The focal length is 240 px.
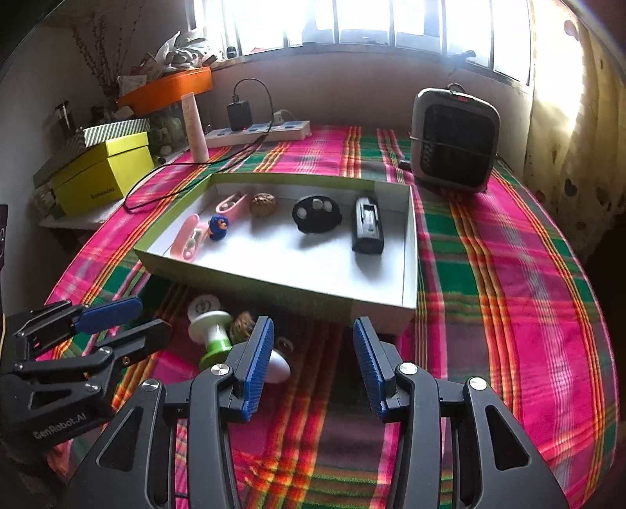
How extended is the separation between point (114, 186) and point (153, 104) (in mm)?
252

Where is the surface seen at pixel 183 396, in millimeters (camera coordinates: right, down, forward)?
(-44, 46, 65)

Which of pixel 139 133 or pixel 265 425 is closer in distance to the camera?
pixel 265 425

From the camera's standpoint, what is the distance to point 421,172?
27.6cm

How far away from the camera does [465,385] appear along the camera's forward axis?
64 millimetres

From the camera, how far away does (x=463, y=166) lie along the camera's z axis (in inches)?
9.47

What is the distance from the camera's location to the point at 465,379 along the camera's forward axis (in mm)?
122

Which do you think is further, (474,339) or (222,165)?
(222,165)

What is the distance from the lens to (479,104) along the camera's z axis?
0.19m

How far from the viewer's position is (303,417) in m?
0.12

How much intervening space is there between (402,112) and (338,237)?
492 millimetres

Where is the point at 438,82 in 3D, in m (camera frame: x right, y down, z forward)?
(0.315, -0.445, 0.405)

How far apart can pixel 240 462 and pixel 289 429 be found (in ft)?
0.12

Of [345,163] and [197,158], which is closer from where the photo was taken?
[345,163]

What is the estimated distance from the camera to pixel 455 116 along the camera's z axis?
0.679ft

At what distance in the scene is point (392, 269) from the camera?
19.0 cm

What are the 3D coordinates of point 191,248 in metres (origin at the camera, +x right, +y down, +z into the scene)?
(-0.113, -0.014, 0.208)

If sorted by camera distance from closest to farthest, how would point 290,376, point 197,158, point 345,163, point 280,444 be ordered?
1. point 280,444
2. point 290,376
3. point 345,163
4. point 197,158

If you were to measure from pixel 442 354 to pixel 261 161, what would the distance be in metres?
0.37

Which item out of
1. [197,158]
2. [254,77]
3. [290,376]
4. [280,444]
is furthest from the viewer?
[254,77]

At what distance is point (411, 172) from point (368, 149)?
0.11 metres

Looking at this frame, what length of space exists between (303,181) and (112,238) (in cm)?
29.5

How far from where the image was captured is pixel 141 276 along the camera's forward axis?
20.9cm
